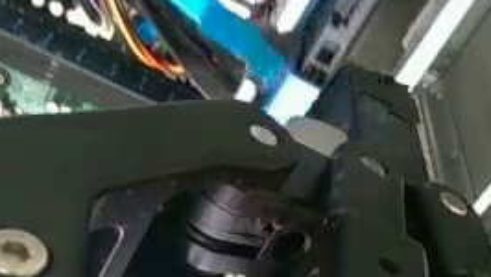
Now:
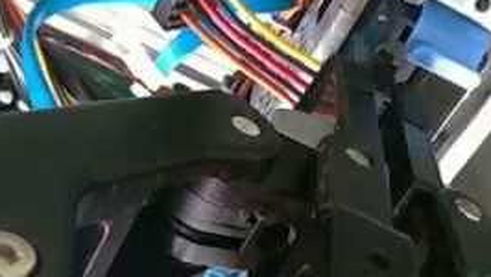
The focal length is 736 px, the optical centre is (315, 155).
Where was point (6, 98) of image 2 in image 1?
[57, 10]
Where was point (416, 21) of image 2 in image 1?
out of view
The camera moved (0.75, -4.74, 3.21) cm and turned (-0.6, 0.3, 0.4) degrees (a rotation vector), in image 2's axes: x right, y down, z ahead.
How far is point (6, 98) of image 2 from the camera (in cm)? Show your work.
In image 1: (57, 10)
Lens distortion: small
Corrected for the turn = (57, 10) rotated by (0.6, -0.3, -0.4) degrees = (51, 4)
Shift in y = 4 - 98 = -94 px
Pixels from centre = 4 - 155 = -151 px
Depth = (focal length · move down - pixels from centre · move ahead) / shift = (736 · (-4.74) - (-151) · 3.21) / (-94) = (-3488.64 - (-484.71)) / (-94) = -3003.93 / (-94) = 32.0 cm
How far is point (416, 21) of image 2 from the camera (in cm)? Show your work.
In image 1: out of view, so can't triangulate
Estimated depth ≈ 15.4 cm
